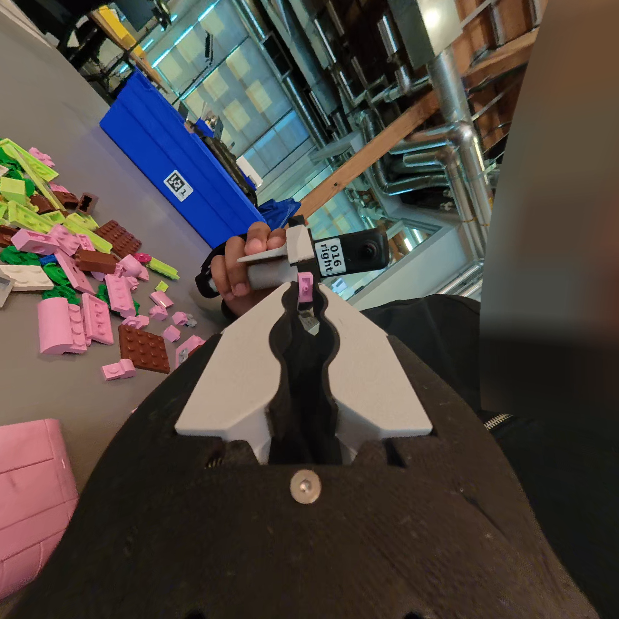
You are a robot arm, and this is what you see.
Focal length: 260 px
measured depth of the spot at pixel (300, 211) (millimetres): 2904
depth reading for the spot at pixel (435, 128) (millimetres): 2472
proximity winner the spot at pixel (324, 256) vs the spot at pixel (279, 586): spot at pixel (279, 586)
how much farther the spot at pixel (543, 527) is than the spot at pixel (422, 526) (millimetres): 140
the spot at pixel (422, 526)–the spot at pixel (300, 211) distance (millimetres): 3076
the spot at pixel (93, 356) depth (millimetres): 146
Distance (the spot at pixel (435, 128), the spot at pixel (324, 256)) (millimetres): 2976
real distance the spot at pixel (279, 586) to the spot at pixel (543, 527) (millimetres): 253
